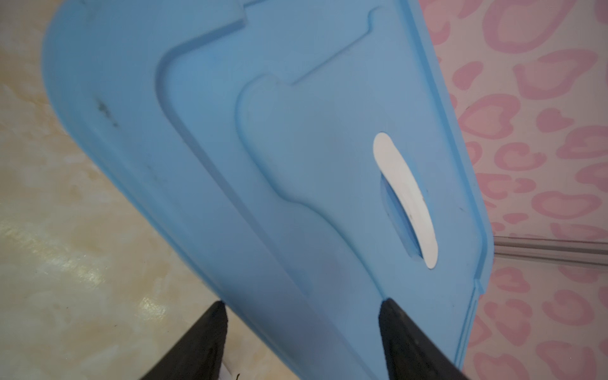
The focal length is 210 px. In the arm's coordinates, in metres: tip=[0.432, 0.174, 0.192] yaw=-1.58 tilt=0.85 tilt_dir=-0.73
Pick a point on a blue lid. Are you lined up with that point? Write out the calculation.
Blue lid: pixel (229, 106)
Going straight down, the gripper lands at: (297, 310)
Offset right in the image ≈ -0.034 m
Offset up in the image ≈ 0.081 m
Image right, in the arm's axes = (cos(yaw), sin(yaw)) = (cos(-1.58), sin(-1.58)) = (-0.009, -1.000)
Image up, in the arm's axes = (-sin(yaw), cos(yaw)) = (1.000, -0.009)
Move = offset right · image right + offset up · image up = -0.034 · (-0.009, -1.000) + 0.081 · (1.000, -0.009) = (0.081, 0.033) m
Target = tip + move = (0.432, 0.174) + (0.081, 0.033) = (0.513, 0.207) m
Distance to move = √(0.081² + 0.033²) = 0.087 m
Lined up (within 0.02 m)? 0.087 ≥ 0.02, so no
